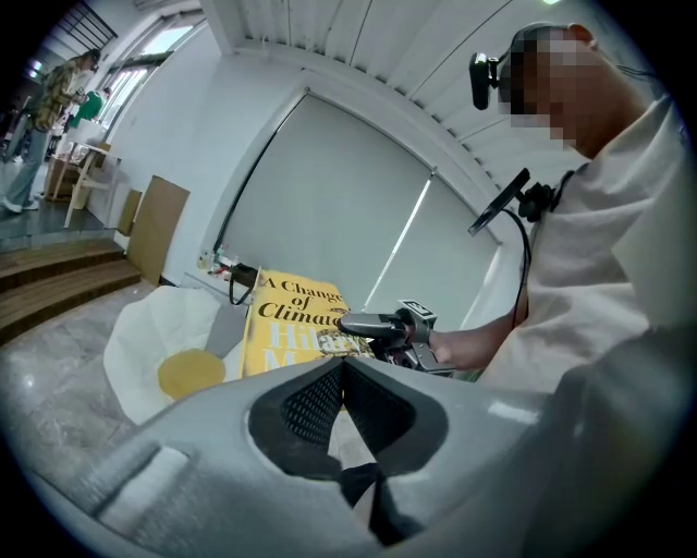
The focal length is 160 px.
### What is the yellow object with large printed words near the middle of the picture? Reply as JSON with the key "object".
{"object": "book"}

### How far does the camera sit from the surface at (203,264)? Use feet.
approx. 4.1 ft

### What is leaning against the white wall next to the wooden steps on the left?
A brown, flat panel is leaning against the wall next to the steps.

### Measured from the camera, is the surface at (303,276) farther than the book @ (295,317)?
yes

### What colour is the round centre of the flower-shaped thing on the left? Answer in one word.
Yellow

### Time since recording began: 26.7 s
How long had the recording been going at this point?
26.7 seconds

